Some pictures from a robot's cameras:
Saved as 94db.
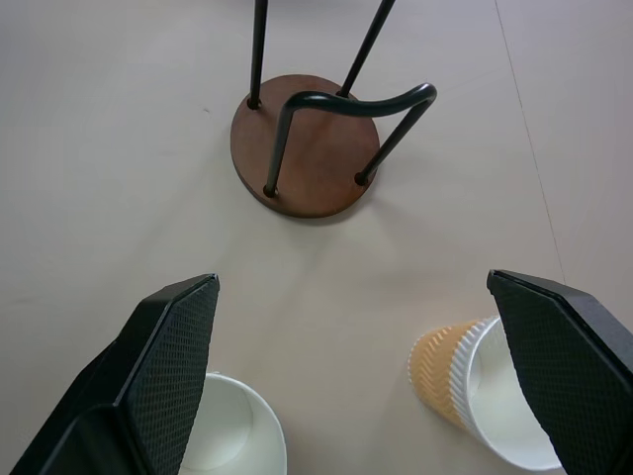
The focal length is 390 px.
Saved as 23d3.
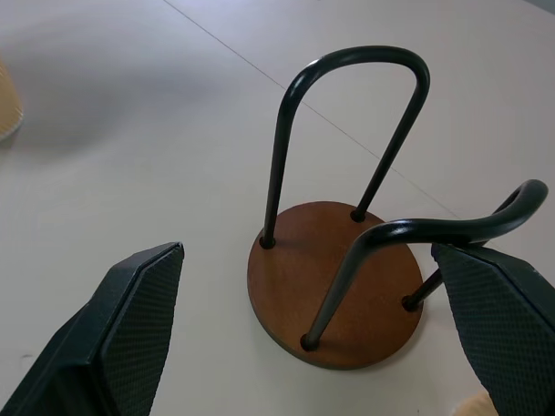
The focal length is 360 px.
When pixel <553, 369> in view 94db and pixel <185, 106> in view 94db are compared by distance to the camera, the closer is pixel <553, 369> in view 94db.
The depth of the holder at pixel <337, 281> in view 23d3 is 0.13 meters.
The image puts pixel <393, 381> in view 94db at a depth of 0.25 meters.
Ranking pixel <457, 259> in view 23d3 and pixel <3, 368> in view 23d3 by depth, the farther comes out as pixel <3, 368> in view 23d3.
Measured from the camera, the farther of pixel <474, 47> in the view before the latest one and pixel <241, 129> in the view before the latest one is pixel <474, 47> in the view before the latest one.
